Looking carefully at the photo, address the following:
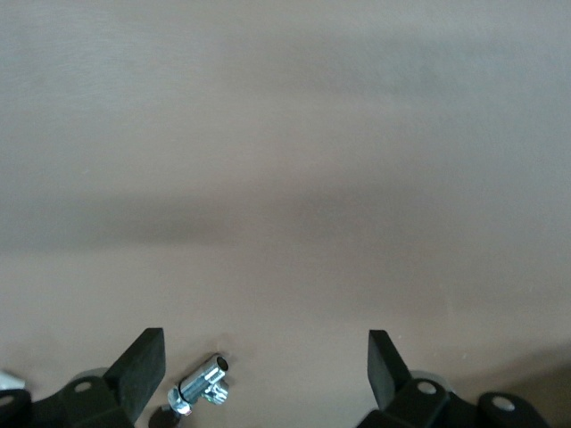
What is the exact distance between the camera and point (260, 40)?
0.21m

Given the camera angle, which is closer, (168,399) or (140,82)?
(140,82)

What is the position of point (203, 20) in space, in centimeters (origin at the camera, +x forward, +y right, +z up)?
(20.4, -5.0, 11.8)

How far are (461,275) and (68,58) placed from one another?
34.2cm

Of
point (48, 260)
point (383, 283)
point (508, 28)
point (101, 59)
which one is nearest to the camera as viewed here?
point (101, 59)

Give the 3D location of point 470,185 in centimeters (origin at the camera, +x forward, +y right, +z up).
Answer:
(27.6, 14.6, 2.6)

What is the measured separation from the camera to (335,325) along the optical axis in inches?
12.51

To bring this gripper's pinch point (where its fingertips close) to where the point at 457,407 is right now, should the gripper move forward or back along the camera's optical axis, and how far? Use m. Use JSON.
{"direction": "back", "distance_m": 0.062}

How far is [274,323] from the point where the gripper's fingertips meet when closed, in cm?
14.6

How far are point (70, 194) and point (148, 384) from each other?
16.2cm

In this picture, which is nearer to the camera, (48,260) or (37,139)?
(37,139)

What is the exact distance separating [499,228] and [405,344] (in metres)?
0.14

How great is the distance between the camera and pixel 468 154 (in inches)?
10.42

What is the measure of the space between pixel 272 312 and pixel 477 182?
20.1 cm

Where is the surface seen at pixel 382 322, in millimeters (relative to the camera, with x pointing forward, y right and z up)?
(324, 88, -98)

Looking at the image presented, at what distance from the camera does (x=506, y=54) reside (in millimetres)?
237

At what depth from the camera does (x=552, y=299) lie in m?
0.34

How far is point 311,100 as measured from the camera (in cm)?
23.2

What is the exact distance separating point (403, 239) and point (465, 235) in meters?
0.06

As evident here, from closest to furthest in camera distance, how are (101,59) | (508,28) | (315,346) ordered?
(101,59) → (508,28) → (315,346)

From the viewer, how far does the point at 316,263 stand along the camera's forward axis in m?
0.29

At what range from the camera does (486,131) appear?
0.26 m

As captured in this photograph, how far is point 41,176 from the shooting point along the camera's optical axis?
22.9cm

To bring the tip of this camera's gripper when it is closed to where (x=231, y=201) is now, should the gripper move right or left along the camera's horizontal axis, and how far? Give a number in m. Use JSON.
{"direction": "left", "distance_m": 0.031}

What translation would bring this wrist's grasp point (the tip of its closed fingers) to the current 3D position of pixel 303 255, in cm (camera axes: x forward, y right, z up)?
(11.7, 2.3, 3.2)

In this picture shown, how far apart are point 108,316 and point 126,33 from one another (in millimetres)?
212

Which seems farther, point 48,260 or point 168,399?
point 168,399
